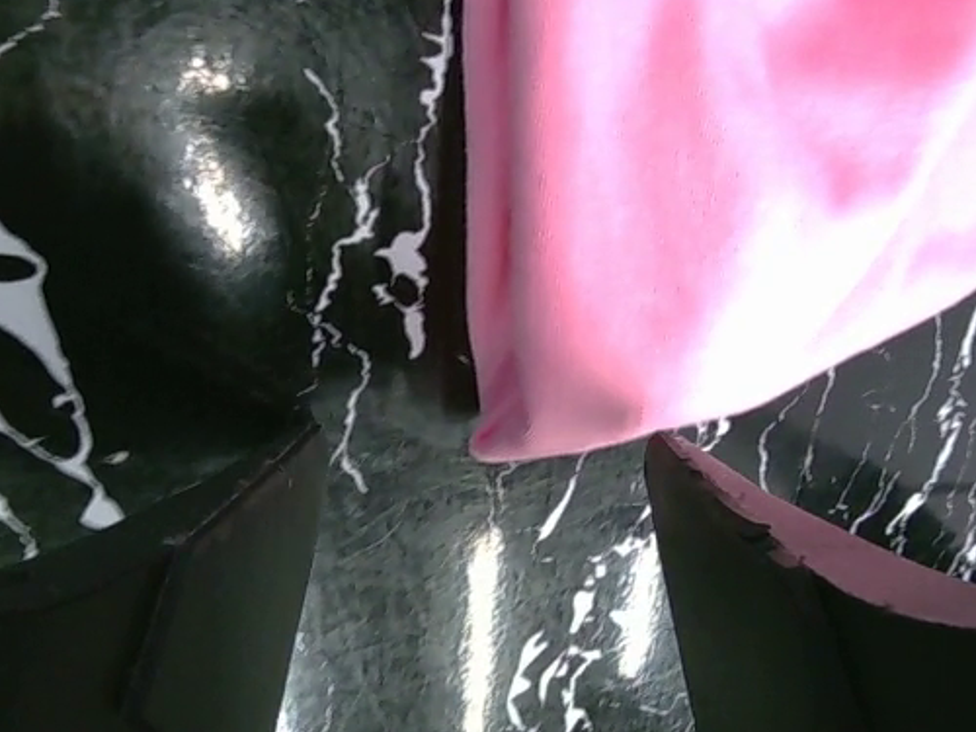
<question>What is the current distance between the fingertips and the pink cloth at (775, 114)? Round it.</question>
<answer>8cm</answer>
